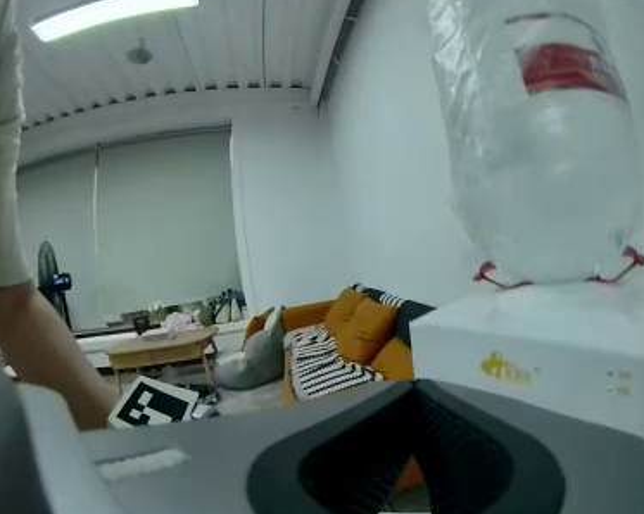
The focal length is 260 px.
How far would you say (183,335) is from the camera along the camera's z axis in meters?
2.19

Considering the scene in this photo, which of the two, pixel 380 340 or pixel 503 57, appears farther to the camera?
pixel 380 340

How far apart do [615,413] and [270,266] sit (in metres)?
2.86

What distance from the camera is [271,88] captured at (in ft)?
9.23

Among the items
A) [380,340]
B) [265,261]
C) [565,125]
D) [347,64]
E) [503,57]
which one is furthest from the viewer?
[265,261]

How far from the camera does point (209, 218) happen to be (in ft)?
10.02

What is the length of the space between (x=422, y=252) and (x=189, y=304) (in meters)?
2.80

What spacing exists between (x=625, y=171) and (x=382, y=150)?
1368mm

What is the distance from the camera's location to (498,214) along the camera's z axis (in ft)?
0.77

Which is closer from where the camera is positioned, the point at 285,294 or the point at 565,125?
the point at 565,125

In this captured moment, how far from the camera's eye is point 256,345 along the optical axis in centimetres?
199.2

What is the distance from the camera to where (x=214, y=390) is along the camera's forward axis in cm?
192.2

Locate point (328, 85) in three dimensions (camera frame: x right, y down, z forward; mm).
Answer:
(-32, -1831, 2589)

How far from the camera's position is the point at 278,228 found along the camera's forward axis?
286.6 centimetres

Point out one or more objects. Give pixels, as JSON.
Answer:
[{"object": "strip light", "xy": [114, 11]}]

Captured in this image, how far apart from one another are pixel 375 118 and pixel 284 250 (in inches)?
68.83

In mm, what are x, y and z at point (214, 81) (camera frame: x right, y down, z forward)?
(-1260, -1815, 2610)

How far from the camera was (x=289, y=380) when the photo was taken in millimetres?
1250
